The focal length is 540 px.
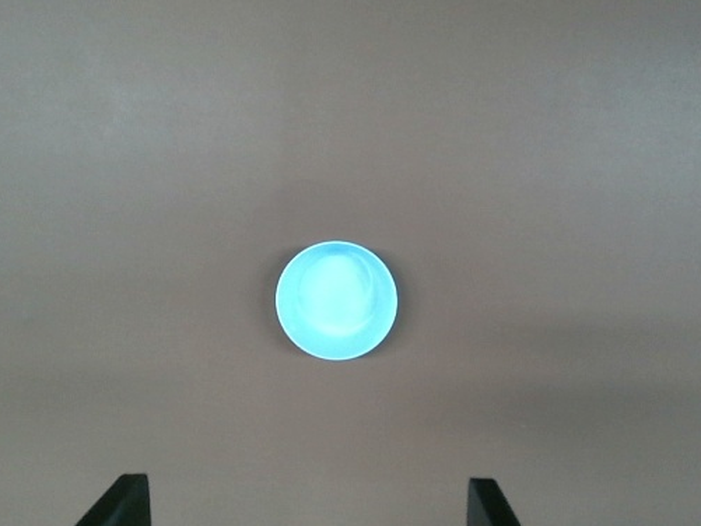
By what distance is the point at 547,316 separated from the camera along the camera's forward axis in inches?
22.80

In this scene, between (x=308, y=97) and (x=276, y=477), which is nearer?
(x=308, y=97)

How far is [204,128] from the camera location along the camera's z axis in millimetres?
558

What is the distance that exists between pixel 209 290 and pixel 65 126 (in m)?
0.22

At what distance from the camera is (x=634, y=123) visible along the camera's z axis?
551 millimetres

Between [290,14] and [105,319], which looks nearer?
[290,14]

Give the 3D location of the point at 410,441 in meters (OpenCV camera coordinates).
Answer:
(0.068, 0.202, 0.600)

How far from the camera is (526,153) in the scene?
0.56m

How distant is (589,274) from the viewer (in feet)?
1.88

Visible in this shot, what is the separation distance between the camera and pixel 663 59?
0.54m

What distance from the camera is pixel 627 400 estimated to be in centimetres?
59.0

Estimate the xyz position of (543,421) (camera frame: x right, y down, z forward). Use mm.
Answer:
(216, 178, 595)

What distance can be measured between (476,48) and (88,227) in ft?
1.44

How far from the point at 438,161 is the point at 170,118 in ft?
0.91

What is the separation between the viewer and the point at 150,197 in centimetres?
56.8

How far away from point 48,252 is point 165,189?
147 millimetres

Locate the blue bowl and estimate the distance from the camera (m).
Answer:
(337, 302), 0.578 m

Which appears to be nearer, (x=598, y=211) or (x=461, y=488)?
(x=598, y=211)
